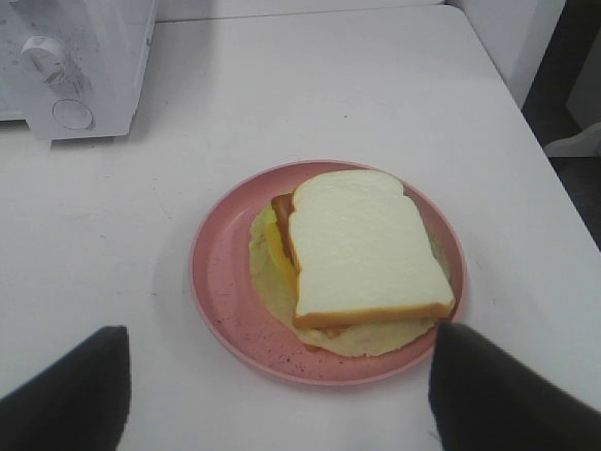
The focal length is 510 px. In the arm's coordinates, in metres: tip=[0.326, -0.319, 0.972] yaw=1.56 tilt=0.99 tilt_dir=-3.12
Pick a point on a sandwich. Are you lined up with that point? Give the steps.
Sandwich: at (362, 258)
Going straight down, the gripper lands: below the picture
Offset right in the picture ≈ 0.056 m
Offset up in the picture ≈ 0.153 m
Picture right, in the arm's axes = (cos(yaw), sin(yaw)) = (cos(1.56), sin(1.56)) = (0.011, 1.000)
Picture up, in the arm's axes = (-sin(yaw), cos(yaw)) = (-1.000, 0.011)
Move = offset right × picture right + offset up × picture up = 0.056 × (0.011, 1.000) + 0.153 × (-1.000, 0.011) = (-0.152, 0.058) m
New position = tip + move = (0.326, -0.319) + (-0.152, 0.058) = (0.174, -0.261) m
Length of the move = √((-0.152)² + 0.058²) = 0.163 m
Lined up (within 0.02 m)? 0.163 ≥ 0.02, so no
